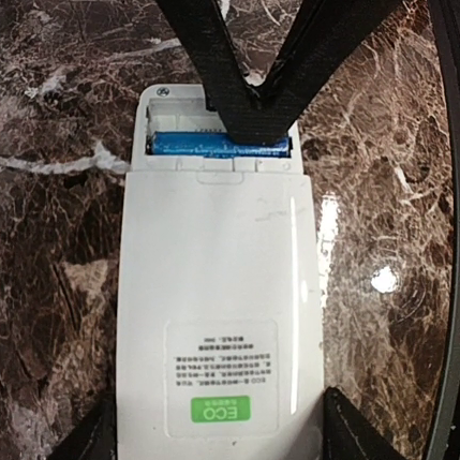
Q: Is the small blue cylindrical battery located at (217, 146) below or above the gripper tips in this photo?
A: Above
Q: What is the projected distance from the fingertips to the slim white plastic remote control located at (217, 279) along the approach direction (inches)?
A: 0.7 inches
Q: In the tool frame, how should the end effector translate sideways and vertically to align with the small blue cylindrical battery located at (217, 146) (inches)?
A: Left: 0.1 inches; up: 2.4 inches
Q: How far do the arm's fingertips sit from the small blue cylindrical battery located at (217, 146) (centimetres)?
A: 7.7 centimetres
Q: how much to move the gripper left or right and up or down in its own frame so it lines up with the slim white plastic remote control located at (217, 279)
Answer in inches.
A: Left: 0.1 inches; up: 1.3 inches
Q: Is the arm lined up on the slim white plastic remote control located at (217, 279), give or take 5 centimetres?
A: Yes
